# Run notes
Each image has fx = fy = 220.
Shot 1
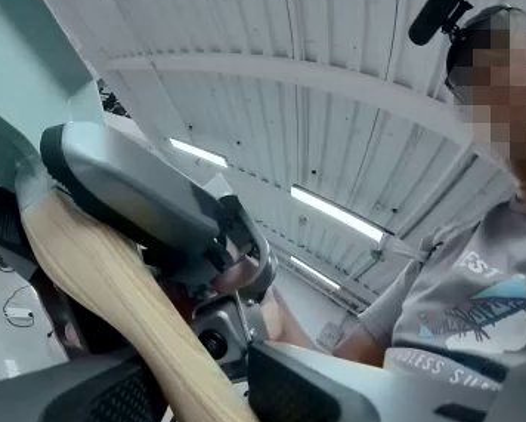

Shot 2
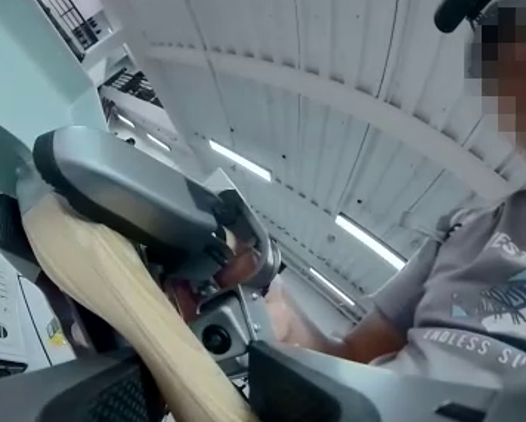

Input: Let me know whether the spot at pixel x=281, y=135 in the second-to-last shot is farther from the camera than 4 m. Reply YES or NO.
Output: NO
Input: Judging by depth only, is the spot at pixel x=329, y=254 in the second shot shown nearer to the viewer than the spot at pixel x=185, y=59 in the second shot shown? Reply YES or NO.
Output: NO
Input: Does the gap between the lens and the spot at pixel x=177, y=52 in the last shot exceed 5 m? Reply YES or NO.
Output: NO
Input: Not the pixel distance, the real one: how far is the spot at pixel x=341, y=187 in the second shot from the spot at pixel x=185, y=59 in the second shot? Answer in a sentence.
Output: Measured point to point, the spot at pixel x=341, y=187 in the second shot and the spot at pixel x=185, y=59 in the second shot are 2.61 m apart.
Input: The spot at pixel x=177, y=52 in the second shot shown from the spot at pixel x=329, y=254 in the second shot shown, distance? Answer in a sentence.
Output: The 3D distance between the spot at pixel x=177, y=52 in the second shot shown and the spot at pixel x=329, y=254 in the second shot shown comes to 4.48 m.
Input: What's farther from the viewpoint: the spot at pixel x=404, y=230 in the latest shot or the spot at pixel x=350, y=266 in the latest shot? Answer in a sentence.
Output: Comparing the spot at pixel x=350, y=266 in the latest shot and the spot at pixel x=404, y=230 in the latest shot, the more distant object is the spot at pixel x=350, y=266 in the latest shot.
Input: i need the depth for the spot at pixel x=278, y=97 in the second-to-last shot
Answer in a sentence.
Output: Measured from the camera, the spot at pixel x=278, y=97 in the second-to-last shot is 2.20 m away.
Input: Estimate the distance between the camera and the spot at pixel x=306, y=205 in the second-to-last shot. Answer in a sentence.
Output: The spot at pixel x=306, y=205 in the second-to-last shot has a depth from the camera of 3.60 m.
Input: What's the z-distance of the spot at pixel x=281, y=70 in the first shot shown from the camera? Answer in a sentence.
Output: The camera sees the spot at pixel x=281, y=70 in the first shot shown at a depth of 1.78 m.
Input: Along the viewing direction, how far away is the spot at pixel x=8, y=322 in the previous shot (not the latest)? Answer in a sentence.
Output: The depth of the spot at pixel x=8, y=322 in the previous shot (not the latest) is 0.76 m.
